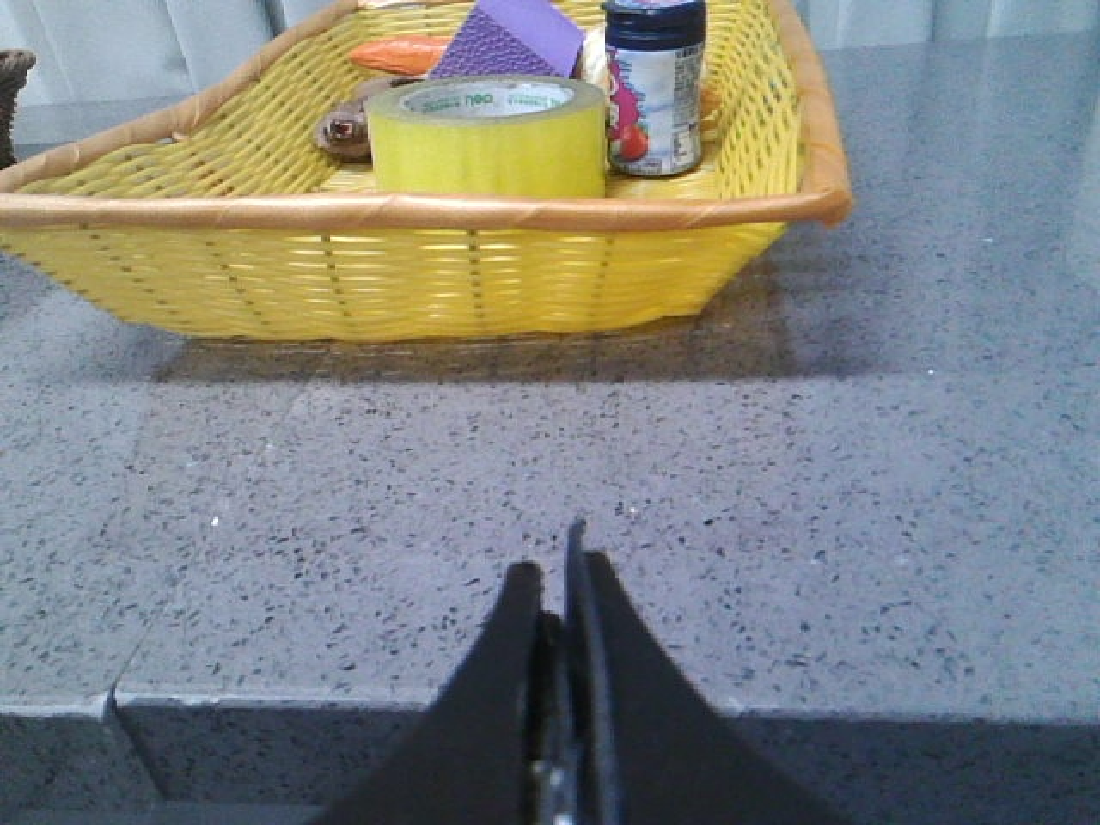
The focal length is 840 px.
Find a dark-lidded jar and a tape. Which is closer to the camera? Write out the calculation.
Dark-lidded jar: pixel (653, 83), depth: about 40.5 cm
Tape: pixel (490, 136), depth: about 35.2 cm
Compare the depths: 35.2 < 40.5
Closer to the camera: tape
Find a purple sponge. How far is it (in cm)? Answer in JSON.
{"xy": [507, 35], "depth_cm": 43.7}
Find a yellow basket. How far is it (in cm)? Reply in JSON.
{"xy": [432, 258], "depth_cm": 26.9}
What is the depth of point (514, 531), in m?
0.22
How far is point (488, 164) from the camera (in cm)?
35.5
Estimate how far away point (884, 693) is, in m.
0.17
